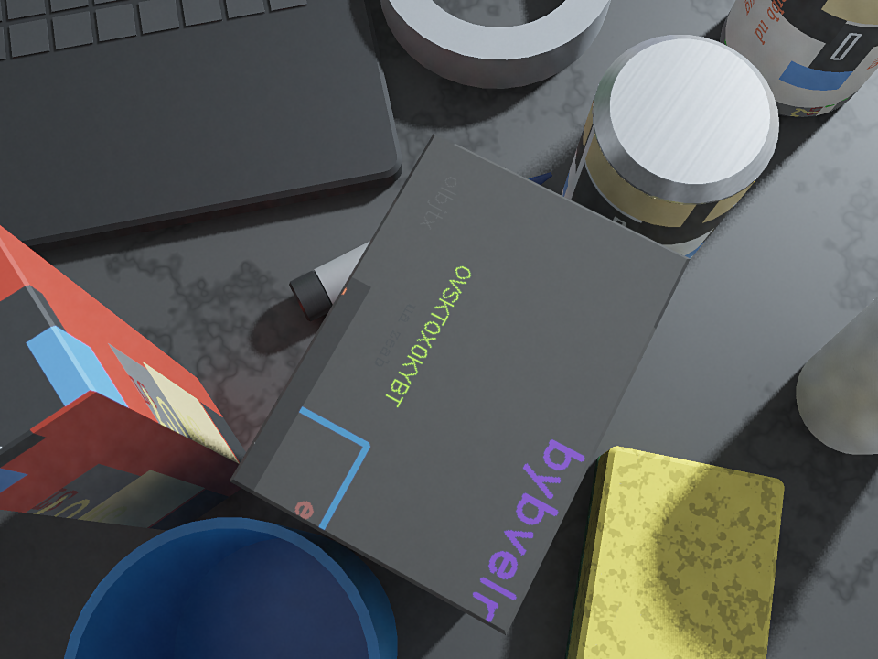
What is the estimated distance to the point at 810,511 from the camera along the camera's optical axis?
1.175 ft

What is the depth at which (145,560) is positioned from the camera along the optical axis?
0.260 m

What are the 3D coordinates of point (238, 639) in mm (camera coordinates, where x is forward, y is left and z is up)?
(342, 76, -117)

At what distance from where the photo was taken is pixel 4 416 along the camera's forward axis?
185mm

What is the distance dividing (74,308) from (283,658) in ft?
0.583

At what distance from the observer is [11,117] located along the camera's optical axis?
38.7 cm

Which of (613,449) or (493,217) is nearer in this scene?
(493,217)

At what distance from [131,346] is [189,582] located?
0.365 ft

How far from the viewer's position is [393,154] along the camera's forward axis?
38.3cm

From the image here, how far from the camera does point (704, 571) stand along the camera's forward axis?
0.323 m

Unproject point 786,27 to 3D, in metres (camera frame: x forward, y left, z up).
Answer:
(0.349, -0.134, 0.116)

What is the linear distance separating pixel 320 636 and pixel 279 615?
1.8 cm

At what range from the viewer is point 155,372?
0.276 metres

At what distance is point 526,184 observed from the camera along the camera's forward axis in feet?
0.709

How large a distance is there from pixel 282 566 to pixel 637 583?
0.134 metres

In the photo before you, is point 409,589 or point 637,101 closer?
point 637,101

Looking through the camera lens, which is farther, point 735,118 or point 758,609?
point 758,609

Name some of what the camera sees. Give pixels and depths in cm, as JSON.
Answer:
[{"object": "box", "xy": [464, 380], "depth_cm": 20.4}]
